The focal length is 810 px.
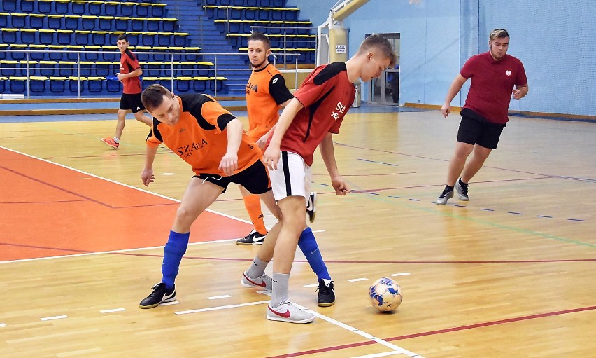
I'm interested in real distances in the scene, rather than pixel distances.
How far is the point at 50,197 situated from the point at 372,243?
3.59 metres

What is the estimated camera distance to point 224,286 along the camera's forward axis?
5.02m

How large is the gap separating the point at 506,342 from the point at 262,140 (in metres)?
1.77

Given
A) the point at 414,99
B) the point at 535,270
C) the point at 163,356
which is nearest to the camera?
the point at 163,356

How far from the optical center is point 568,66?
18.7m

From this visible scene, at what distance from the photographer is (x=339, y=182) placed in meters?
4.66

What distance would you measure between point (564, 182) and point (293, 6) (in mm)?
18801

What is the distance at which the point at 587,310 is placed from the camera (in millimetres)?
4547

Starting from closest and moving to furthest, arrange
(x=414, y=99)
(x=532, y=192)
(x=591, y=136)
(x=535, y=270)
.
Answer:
(x=535, y=270) < (x=532, y=192) < (x=591, y=136) < (x=414, y=99)

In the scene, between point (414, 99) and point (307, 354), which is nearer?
point (307, 354)

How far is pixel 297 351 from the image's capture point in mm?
3855

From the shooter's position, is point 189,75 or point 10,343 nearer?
point 10,343

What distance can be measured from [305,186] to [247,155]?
0.53 meters

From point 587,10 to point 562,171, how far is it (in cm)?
913

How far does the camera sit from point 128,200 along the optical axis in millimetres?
7996

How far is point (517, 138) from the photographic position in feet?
47.8

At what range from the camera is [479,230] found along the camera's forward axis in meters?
6.77

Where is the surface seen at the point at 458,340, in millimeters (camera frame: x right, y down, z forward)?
(793, 798, 4012)

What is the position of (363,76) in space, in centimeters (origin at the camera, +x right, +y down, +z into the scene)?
(36, -56, 443)

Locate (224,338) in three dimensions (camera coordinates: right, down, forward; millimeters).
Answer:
(-367, 793, 4039)

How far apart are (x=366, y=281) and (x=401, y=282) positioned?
221 mm

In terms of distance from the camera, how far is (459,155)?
314 inches

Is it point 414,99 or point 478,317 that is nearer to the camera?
point 478,317
